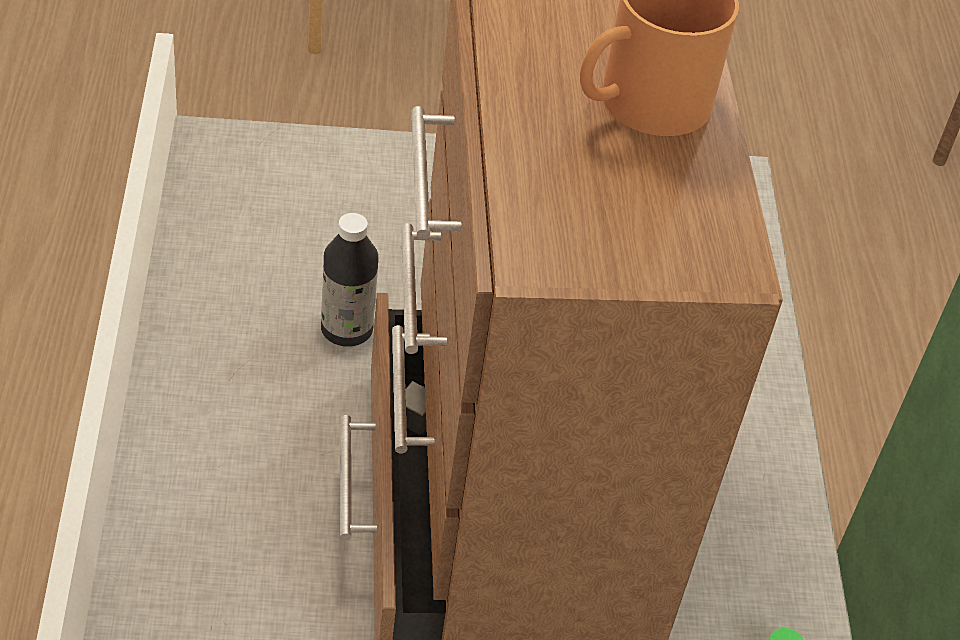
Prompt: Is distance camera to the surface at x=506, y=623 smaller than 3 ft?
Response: no

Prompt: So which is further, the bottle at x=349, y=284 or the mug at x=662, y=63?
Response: the bottle

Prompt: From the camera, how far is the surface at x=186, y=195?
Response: 6.7 ft

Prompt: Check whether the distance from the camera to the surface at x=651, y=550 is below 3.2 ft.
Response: no

